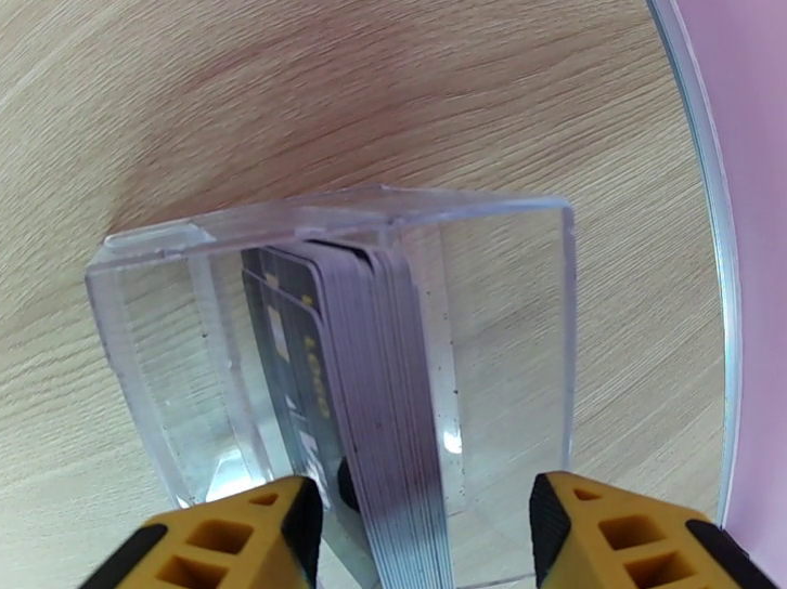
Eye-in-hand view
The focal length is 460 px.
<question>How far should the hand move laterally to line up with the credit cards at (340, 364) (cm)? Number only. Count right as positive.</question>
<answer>-1.5</answer>
